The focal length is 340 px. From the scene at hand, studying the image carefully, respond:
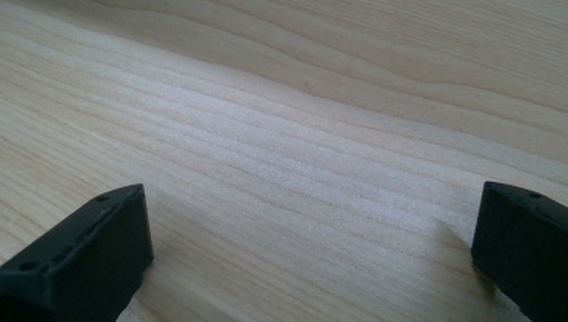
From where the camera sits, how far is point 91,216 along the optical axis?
6.4 centimetres

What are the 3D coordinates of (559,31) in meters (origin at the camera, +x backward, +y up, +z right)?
(-0.142, 0.055, 0.116)

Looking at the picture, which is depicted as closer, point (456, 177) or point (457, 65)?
point (456, 177)

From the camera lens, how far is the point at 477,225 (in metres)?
0.08

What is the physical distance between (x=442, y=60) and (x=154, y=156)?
11.4 centimetres

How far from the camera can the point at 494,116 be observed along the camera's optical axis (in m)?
0.12

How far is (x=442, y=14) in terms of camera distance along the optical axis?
0.15 m

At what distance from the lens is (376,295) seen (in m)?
0.09

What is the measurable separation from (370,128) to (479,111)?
42 mm

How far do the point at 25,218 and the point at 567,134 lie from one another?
18.1cm

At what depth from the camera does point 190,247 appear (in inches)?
3.81

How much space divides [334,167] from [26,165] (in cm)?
10.1

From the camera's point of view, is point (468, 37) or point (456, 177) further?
point (468, 37)

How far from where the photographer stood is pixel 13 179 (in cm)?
10.6

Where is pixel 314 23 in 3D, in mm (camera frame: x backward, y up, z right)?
(-142, 58, 13)

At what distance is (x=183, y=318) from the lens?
88 mm

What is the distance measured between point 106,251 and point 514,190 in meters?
0.09

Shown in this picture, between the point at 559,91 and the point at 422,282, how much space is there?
9.5 centimetres

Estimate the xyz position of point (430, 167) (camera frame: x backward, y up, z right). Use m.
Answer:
(-0.111, -0.002, 0.048)

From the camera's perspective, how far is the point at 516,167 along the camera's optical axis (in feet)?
0.36
